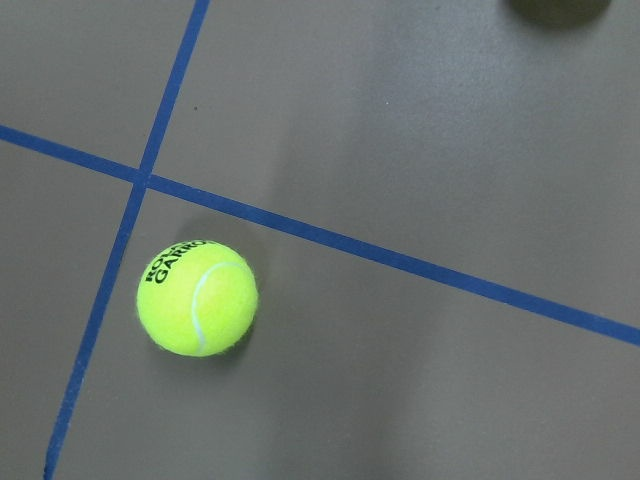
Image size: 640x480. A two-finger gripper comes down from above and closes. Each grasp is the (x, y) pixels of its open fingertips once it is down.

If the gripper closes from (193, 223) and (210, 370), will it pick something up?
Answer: Yes

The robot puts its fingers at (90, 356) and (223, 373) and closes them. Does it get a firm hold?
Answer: No

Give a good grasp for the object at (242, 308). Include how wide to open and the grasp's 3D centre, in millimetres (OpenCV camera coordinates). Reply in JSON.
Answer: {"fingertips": [[185, 225], [220, 369]], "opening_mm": 89, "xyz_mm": [-71, 35, 278]}

